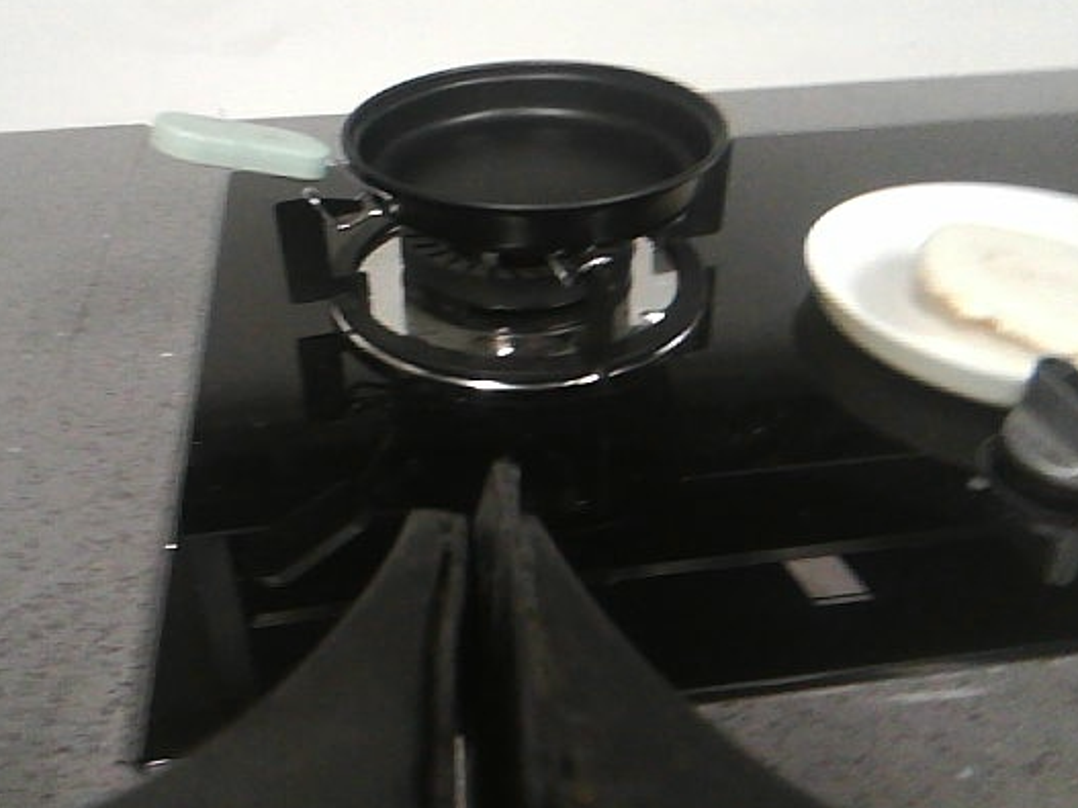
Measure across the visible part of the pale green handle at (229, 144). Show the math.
Actual size ≈ 6.7 cm
Edges: (149, 132), (335, 161)
Size in pixels = √((335 − 149)² + (161 − 132)²) = 188 px
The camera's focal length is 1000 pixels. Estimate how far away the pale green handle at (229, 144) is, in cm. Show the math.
Depth = focal length × actual size / size in pixels = 1000 × 6.7 / 188 = 35.6 cm
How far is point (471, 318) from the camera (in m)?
0.435
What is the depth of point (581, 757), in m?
0.068
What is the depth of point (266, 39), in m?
0.675
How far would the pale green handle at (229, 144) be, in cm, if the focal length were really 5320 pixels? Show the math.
Depth = focal length × actual size / size in pixels = 5320 × 6.7 / 188 = 189.6 cm
